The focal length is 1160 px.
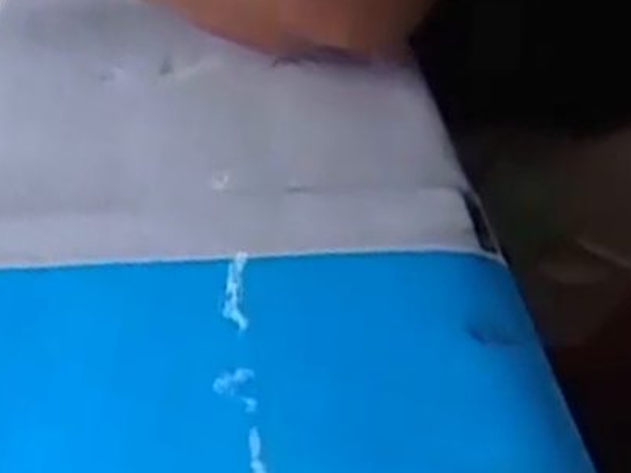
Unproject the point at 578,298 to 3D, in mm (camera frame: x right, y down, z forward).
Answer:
(212, 49, 951)

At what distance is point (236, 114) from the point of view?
0.631 metres

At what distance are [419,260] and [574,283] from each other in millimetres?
406

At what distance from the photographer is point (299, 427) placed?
0.567 m

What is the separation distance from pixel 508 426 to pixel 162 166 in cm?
24.4

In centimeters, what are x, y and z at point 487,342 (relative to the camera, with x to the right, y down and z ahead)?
(7.4, 4.5, 50.4)

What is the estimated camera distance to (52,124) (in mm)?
630

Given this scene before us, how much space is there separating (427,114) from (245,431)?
8.78 inches

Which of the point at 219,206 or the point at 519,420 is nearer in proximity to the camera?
the point at 519,420

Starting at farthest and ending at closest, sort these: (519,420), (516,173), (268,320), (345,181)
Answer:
(516,173), (345,181), (268,320), (519,420)

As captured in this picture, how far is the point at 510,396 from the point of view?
49.1 cm

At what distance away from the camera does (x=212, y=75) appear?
26.23 inches

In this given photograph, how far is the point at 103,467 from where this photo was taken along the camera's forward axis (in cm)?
57.7

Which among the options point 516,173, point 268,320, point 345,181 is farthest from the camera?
point 516,173

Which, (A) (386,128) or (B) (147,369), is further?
(A) (386,128)

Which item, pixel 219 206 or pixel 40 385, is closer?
pixel 40 385

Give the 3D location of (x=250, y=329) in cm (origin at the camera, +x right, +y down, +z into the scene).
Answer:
(-3.1, 4.4, 54.8)

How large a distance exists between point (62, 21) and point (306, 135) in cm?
26.2

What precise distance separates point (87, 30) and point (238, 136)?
0.722 feet

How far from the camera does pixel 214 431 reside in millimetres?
566

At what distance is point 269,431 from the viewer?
1.865ft

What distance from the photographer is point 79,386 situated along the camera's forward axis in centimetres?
56.3

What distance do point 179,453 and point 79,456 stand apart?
0.165ft
